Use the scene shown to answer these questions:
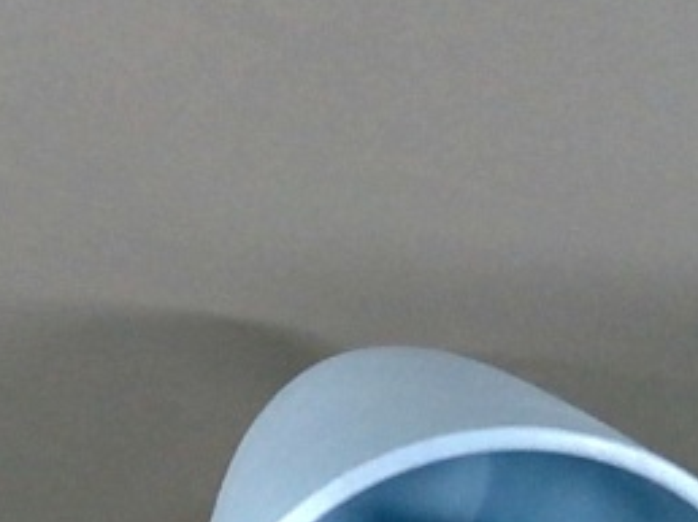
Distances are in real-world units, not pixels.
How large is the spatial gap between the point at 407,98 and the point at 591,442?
133 millimetres

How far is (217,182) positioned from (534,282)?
8.1cm

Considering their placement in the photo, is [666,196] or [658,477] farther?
[666,196]

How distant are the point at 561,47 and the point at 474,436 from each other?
0.473ft

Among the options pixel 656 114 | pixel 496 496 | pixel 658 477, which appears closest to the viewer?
pixel 658 477

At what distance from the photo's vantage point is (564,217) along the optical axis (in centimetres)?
25.5

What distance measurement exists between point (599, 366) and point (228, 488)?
0.422 ft

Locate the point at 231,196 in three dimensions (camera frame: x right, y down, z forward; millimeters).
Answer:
(-28, -15, 248)

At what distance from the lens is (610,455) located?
127mm

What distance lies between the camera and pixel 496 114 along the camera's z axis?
0.247 metres

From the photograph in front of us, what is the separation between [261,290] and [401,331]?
0.118 ft

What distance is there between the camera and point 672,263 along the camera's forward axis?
0.260 m

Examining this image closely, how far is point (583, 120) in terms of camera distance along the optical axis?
24.9 centimetres

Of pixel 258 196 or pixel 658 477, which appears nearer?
pixel 658 477

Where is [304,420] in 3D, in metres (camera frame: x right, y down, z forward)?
(-0.008, 0.027, 0.178)

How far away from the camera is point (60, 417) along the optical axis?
0.259 meters

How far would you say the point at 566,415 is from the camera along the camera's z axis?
157 mm

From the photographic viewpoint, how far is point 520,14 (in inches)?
9.50

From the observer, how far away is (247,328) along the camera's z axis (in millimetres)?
257

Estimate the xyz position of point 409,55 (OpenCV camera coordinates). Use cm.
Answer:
(1.4, -4.7, 24.2)

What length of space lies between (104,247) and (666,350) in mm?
141

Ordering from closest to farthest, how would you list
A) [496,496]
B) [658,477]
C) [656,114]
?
[658,477]
[496,496]
[656,114]
